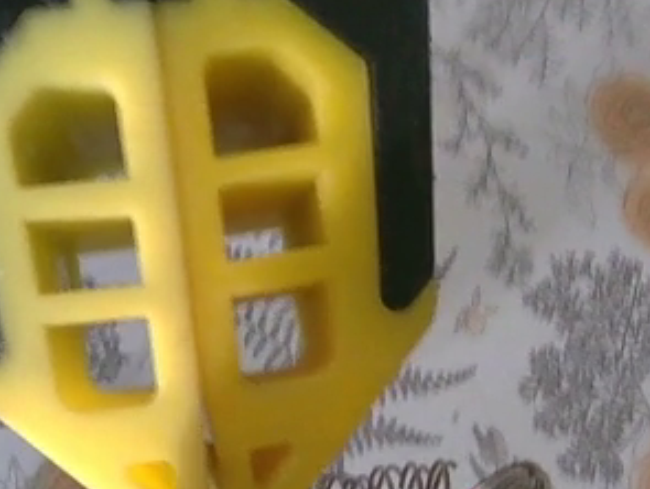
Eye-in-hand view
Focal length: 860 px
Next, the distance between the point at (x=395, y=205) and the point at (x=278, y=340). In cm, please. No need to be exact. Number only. 20
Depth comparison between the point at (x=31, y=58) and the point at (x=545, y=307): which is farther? point at (x=545, y=307)
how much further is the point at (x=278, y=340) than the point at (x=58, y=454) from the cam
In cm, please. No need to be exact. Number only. 20
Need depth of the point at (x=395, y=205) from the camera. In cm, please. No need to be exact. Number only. 9
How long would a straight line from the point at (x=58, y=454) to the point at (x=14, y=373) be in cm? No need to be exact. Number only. 1
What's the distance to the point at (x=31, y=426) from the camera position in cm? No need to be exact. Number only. 9
